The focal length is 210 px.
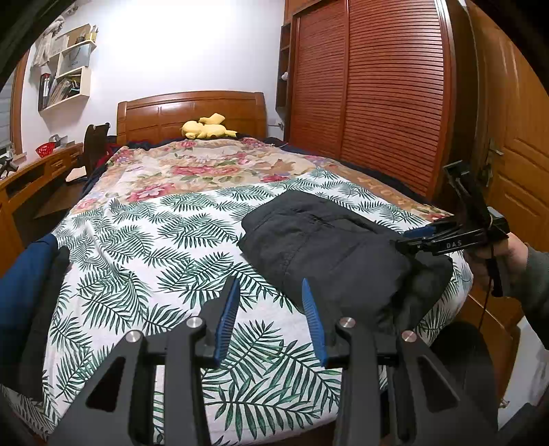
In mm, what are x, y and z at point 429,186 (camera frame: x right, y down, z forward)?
(731, -198, 769)

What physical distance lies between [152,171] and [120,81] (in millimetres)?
1335

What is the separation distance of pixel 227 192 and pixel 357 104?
961mm

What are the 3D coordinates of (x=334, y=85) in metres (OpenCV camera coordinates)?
(0.425, -0.983, 1.168)

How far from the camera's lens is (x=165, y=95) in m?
1.507

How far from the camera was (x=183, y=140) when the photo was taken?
1.525m

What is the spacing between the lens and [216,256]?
0.425 meters

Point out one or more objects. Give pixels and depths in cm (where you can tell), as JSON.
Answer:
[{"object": "yellow plush toy", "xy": [206, 129], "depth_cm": 162.2}, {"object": "leaf-print bedspread", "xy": [144, 247], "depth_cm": 42.9}, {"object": "wooden headboard", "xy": [192, 113], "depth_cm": 165.7}, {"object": "black garment", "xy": [329, 254]}]

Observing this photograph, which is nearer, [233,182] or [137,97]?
[233,182]

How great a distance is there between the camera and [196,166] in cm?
113.2

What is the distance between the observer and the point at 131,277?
1.028 ft

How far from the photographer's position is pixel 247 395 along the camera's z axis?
18.7cm

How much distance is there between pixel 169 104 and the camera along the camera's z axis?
5.055 ft

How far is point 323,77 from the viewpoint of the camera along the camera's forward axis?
1.236 m

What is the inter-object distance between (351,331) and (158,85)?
2265mm

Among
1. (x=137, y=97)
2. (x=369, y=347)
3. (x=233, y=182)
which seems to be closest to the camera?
(x=369, y=347)

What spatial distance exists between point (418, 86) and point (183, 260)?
1.179 meters

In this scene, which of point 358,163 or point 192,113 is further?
point 192,113
